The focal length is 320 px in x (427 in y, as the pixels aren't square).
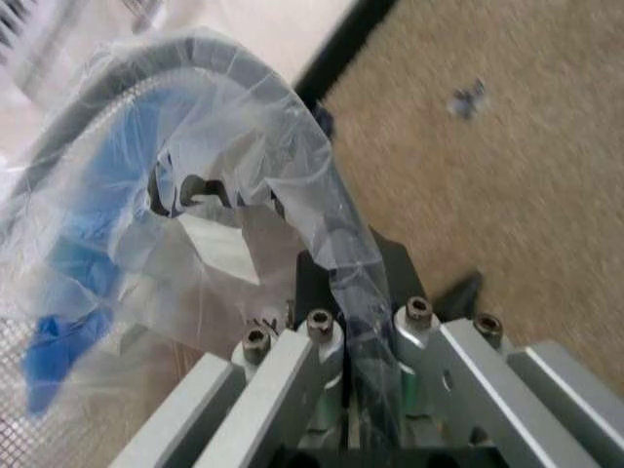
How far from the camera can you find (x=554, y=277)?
281mm

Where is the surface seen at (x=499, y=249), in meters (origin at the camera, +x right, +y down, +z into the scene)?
(0.191, 0.009, 0.313)

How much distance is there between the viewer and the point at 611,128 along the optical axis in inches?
11.14

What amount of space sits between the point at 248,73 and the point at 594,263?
31.2cm

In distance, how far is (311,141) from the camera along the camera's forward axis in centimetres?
11.2

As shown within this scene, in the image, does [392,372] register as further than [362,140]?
No

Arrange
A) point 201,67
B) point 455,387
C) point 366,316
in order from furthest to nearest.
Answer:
point 201,67
point 366,316
point 455,387

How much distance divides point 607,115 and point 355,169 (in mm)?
251

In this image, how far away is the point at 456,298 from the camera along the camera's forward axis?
0.32m

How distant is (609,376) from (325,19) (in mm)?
392

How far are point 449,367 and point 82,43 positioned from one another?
37.0 cm

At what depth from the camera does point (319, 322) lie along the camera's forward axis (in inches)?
3.68

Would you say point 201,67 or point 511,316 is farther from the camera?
point 511,316

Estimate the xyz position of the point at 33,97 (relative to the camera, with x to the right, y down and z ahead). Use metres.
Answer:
(-0.266, -0.101, 0.304)

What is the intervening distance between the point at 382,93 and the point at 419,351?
0.38 m

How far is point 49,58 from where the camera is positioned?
0.29 meters

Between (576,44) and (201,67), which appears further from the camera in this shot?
(576,44)

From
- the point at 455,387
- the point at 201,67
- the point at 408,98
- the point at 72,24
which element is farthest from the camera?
the point at 408,98

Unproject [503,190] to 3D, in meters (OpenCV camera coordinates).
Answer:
(0.200, -0.035, 0.322)

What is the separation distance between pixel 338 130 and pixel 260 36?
0.14 meters

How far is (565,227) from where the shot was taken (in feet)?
0.94

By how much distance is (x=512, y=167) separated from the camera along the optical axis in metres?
0.32

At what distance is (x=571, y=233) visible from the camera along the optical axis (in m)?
0.28
